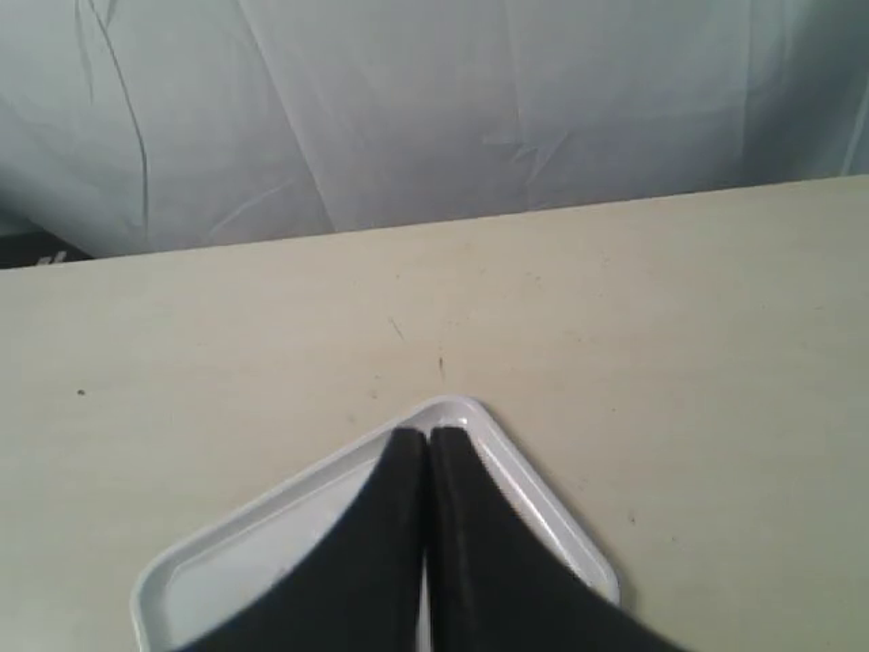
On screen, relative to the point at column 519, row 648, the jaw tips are higher.
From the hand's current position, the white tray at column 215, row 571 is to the left.
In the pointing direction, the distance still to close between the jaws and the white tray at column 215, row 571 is 25 cm.
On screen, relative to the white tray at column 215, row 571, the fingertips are higher.
